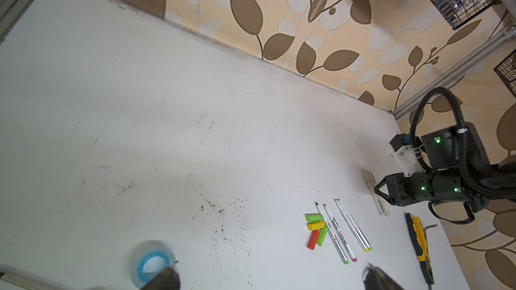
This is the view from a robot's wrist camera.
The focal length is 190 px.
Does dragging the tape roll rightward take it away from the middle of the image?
no
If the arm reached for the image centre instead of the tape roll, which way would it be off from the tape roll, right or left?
right
